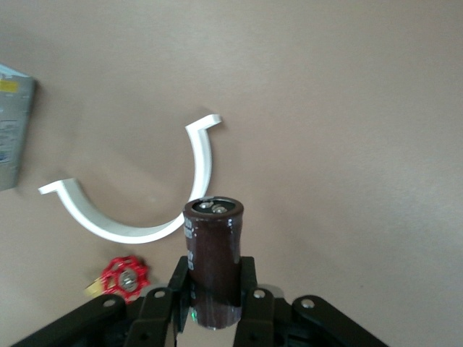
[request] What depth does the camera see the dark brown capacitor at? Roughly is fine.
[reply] 13 cm
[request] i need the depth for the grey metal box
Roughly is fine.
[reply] 29 cm
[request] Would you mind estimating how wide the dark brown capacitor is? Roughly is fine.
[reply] 3 cm
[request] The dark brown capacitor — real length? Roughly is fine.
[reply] 7 cm
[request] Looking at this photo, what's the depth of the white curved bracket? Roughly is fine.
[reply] 29 cm
